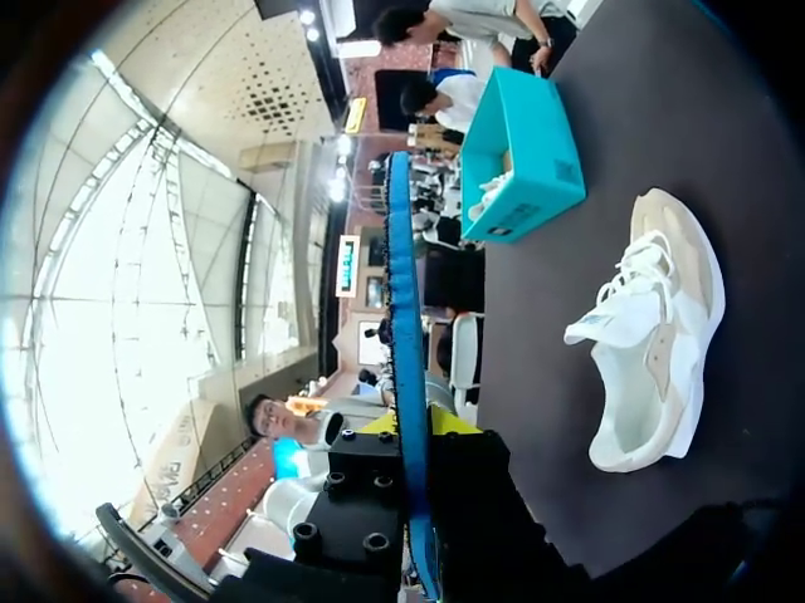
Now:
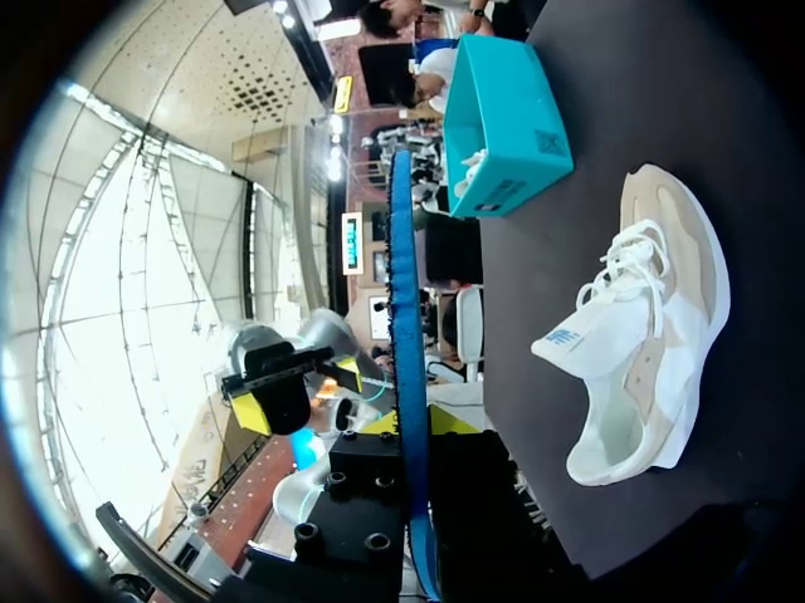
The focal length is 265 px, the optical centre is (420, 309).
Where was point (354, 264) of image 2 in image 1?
[347, 287]
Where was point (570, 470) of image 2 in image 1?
[592, 457]
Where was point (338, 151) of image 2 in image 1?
[344, 172]
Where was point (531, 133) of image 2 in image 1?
[551, 161]
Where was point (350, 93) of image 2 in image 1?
[362, 115]
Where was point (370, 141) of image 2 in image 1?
[377, 165]
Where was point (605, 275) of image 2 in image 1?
[620, 278]
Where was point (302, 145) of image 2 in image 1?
[309, 162]
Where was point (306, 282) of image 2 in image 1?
[297, 299]
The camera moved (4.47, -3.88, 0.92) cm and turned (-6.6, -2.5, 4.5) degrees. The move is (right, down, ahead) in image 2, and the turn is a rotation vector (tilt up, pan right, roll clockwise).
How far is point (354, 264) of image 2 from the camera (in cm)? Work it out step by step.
Same point in image 1: (347, 287)
Lens distortion: small
With the camera's turn undone = (347, 287) rotated by (6.6, 2.5, -4.5) degrees = (356, 262)
Parallax in x = 356 - 354 = 2 px, too small to triangulate
Depth by eye ~ 701.4 cm
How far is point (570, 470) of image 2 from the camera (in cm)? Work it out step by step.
Same point in image 1: (592, 457)
Lens distortion: too large to triangulate
Depth by eye ~ 17.2 cm
